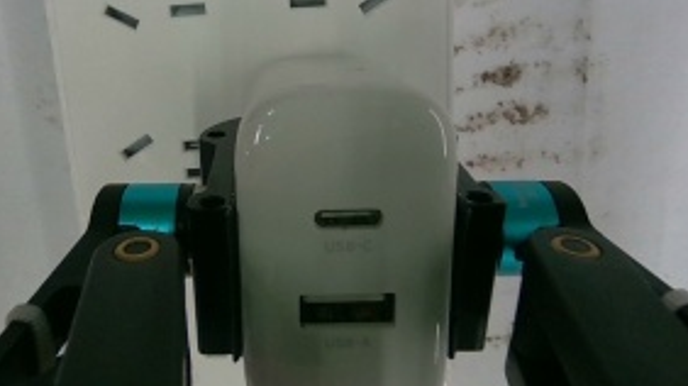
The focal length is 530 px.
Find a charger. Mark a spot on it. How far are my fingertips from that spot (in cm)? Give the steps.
Where the fingertips would meet: pixel (309, 162), depth ~ 11.2 cm
Charger: pixel (347, 255), depth ~ 7.8 cm
Ahead = object depth - fingertip depth = 7.8 - 11.2 = -3.4 cm
Right of the fingertips ~ 0.3 cm
Down from the fingertips ~ 1.2 cm
Distance = sqrt(ahead**2 + right**2 + down**2) = sqrt((-3.4)**2 + 0.3**2 + 1.2**2) = 3.6 cm
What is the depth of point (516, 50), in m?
0.139
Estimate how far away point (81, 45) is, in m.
0.113
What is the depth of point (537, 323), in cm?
6.8
